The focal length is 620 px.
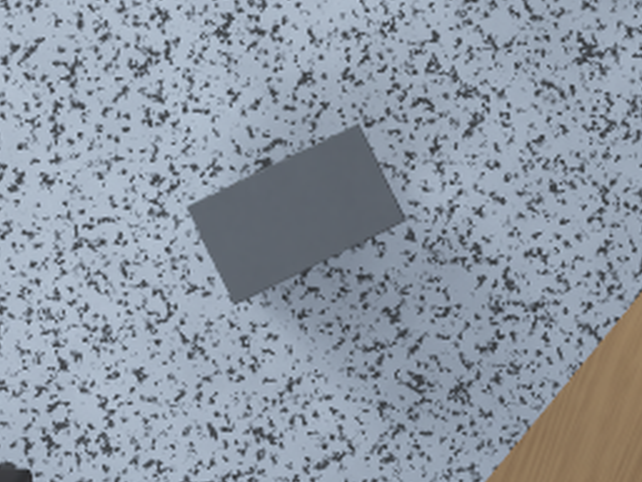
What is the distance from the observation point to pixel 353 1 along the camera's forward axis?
275 millimetres

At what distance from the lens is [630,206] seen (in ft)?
0.927

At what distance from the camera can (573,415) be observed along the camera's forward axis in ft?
0.930

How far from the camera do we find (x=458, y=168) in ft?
0.914

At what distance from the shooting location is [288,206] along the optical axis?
21.8 centimetres

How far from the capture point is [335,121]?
276mm

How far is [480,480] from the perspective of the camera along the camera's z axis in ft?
0.925

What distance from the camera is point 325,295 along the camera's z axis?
0.277m
